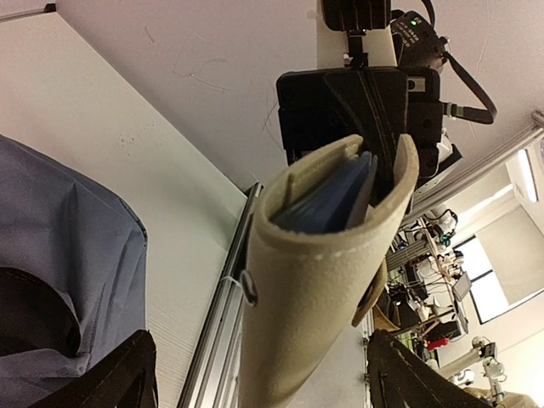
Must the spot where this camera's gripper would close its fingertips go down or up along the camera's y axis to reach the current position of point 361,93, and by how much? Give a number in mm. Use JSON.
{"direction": "up", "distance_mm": 101}

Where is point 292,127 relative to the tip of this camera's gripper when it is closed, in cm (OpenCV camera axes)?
(1.6, -9.3, 7.1)

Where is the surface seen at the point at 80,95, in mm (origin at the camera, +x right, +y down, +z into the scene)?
(-356, -199, 457)

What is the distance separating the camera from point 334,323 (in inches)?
2.94

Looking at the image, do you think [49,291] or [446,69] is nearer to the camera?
[49,291]

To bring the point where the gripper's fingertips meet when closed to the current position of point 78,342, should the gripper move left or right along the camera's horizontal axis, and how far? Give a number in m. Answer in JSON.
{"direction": "left", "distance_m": 0.142}

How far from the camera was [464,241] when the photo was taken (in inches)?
178.97

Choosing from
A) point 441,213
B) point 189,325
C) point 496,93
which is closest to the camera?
point 189,325

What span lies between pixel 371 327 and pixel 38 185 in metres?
0.948

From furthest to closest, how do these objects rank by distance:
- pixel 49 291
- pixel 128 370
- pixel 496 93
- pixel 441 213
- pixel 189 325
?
pixel 441 213 > pixel 496 93 > pixel 189 325 > pixel 49 291 > pixel 128 370

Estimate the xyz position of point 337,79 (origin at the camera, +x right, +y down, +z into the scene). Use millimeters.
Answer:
(36, -58, 131)

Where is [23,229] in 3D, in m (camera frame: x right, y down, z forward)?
(-0.190, 0.024, 0.172)

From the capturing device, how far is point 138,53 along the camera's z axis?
57.1cm

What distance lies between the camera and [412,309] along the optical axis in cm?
233.1

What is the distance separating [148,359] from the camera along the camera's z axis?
87 mm

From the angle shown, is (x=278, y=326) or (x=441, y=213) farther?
(x=441, y=213)

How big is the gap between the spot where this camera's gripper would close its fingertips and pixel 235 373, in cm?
38.5

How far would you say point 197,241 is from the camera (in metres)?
0.518

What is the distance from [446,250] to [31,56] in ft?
11.282

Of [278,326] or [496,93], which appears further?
[496,93]

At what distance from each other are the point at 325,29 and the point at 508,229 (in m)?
5.749

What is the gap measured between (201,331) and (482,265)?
542.9 centimetres

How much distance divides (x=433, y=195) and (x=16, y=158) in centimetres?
81.6

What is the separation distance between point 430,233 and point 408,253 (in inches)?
12.65

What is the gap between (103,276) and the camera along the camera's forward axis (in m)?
0.217

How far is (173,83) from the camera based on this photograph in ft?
1.989

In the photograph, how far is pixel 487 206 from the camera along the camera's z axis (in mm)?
4085
